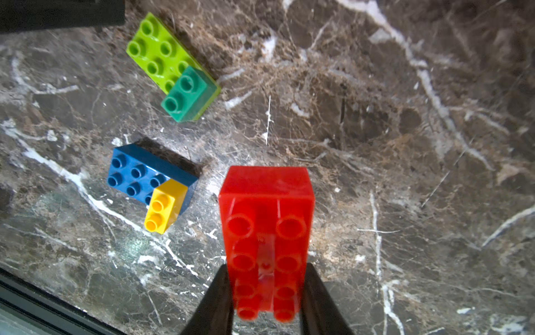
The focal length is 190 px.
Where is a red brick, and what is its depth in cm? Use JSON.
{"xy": [266, 203], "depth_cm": 6.3}
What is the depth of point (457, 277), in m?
0.171
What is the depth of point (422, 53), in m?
0.127
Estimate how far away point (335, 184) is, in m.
0.158
